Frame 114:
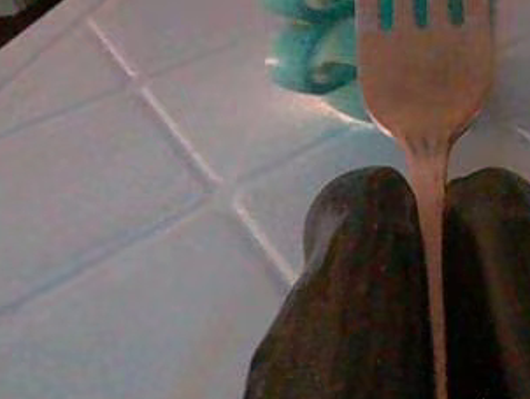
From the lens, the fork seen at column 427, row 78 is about 10.8 centimeters away.
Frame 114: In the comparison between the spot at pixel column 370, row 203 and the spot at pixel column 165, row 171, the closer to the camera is the spot at pixel column 370, row 203.
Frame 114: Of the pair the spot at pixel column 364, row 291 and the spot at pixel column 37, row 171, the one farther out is the spot at pixel column 37, row 171.
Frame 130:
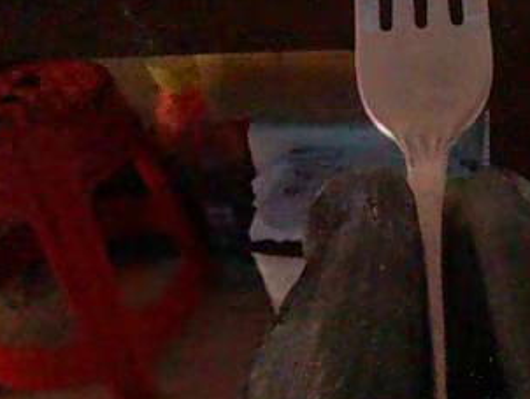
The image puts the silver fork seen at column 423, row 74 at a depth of 11.0 centimeters.
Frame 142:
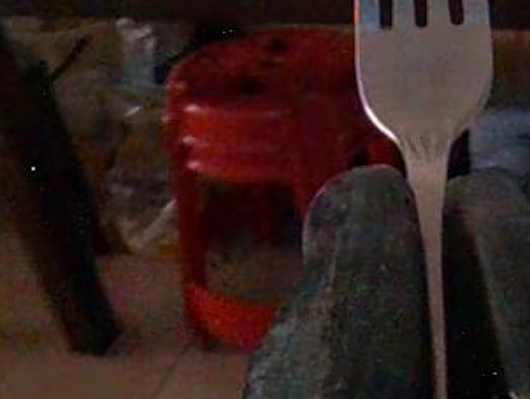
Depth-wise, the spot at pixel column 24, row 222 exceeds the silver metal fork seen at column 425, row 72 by 94.6 centimeters.
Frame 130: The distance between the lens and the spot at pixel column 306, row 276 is 7.5 centimeters.
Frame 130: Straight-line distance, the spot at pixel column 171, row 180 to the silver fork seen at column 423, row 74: 105.9 centimeters.
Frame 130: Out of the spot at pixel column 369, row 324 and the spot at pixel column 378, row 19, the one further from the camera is the spot at pixel column 378, row 19.
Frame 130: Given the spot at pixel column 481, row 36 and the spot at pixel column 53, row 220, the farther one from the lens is the spot at pixel column 53, row 220.
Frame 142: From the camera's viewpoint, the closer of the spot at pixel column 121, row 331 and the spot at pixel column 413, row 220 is the spot at pixel column 413, row 220.
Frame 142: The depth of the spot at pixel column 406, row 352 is 6.2 centimeters.
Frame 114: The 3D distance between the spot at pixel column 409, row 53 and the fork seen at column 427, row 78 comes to 0.6 centimeters.
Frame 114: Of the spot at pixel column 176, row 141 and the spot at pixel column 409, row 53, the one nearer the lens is the spot at pixel column 409, row 53.
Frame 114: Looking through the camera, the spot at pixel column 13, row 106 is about 31.3 centimeters away.
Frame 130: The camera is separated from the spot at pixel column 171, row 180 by 115.5 centimeters.
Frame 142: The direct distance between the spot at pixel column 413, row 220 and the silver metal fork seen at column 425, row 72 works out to 3.7 centimeters.
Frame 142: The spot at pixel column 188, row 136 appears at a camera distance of 94.4 centimeters.
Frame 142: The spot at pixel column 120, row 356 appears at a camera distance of 120.9 centimeters.
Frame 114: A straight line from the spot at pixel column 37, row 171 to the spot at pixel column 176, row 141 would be 5.0 centimeters long.
